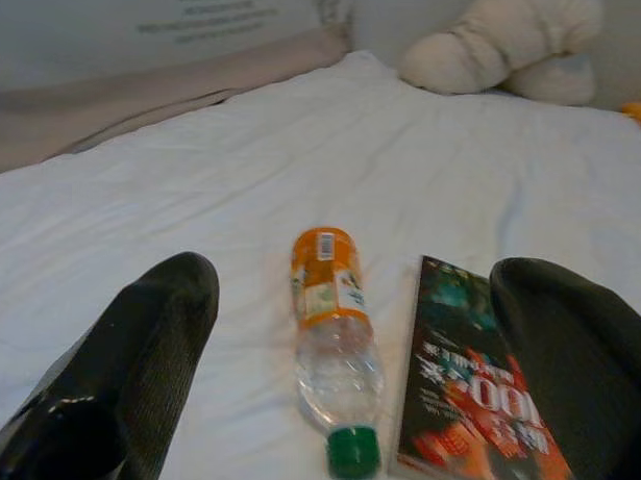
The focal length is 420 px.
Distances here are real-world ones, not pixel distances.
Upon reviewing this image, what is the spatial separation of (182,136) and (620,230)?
58.5 centimetres

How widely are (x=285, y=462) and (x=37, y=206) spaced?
1.189 ft

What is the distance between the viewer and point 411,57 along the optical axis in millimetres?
1004

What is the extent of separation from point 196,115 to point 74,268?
0.412 m

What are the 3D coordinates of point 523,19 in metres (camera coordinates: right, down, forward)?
(0.443, -0.482, 0.908)

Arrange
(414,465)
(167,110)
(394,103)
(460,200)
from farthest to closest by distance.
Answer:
1. (394,103)
2. (167,110)
3. (460,200)
4. (414,465)

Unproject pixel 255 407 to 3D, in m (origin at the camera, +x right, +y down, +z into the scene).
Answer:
(-0.041, 0.106, 0.268)

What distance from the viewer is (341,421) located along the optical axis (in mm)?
266

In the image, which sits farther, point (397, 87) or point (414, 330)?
point (397, 87)

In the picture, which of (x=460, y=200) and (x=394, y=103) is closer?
(x=460, y=200)

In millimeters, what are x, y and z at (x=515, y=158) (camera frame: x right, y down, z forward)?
(308, -128, 663)

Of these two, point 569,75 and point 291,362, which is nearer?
point 291,362

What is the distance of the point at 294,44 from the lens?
3.266 feet

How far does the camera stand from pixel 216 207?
457mm

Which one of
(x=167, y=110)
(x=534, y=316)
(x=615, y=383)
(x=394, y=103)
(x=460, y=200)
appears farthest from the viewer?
(x=394, y=103)

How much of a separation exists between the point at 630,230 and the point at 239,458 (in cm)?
51.2

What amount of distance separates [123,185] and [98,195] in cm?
3.1

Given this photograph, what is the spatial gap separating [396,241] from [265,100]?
1.577 ft

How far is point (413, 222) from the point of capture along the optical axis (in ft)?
1.545

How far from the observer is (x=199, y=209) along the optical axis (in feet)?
1.475

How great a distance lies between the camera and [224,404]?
10.57 inches

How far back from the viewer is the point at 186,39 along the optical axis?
0.711 m

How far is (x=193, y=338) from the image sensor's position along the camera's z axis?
86mm
